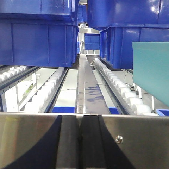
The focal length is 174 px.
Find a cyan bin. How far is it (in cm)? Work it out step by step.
Position in the image: (163, 77)
Edge pixels: (162, 42), (162, 102)
Size in the image = 102 − 42 = 60 px
Physical size ≈ 10.2 cm
Distance = focal length × physical size / size in the image = 174 × 10.2 / 60 = 29.6 cm
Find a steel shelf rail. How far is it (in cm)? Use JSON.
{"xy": [14, 137], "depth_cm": 18.5}
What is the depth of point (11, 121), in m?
0.185
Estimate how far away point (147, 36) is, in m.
0.658
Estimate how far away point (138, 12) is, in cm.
69.3
